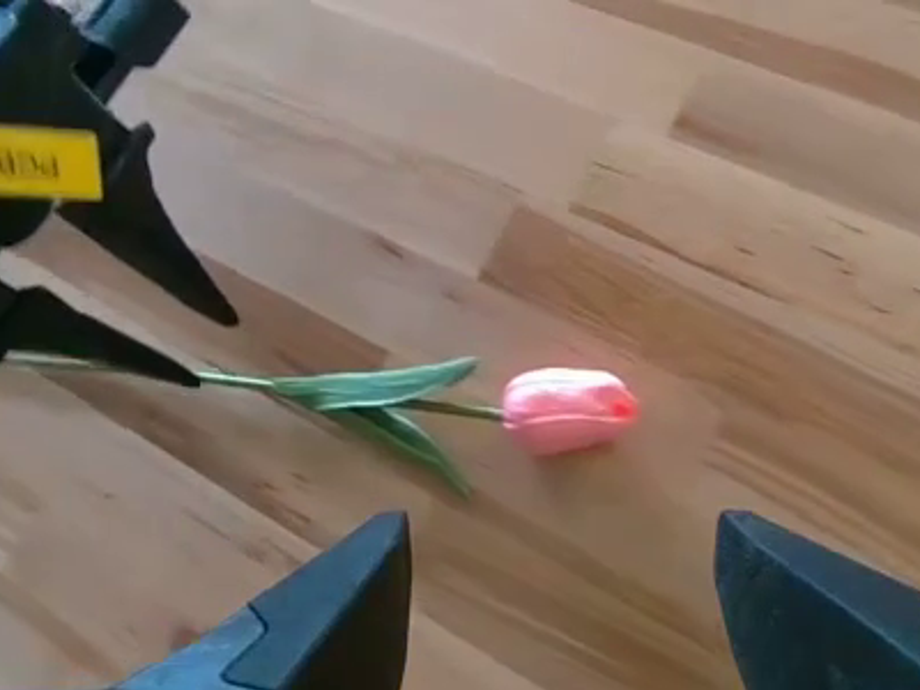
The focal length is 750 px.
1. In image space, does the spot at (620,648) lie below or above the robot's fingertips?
Below.
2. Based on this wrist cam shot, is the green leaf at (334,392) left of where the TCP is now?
Yes.
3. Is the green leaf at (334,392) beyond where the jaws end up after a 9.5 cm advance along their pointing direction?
Yes.
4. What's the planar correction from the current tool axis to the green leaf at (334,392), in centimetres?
Left 8.5 cm, then down 4.7 cm.
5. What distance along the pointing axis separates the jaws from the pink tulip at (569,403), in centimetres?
16.3 cm.
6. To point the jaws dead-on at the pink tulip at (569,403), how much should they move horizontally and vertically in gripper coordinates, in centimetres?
Right 1.1 cm, then down 3.8 cm.
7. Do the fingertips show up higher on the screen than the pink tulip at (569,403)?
No.
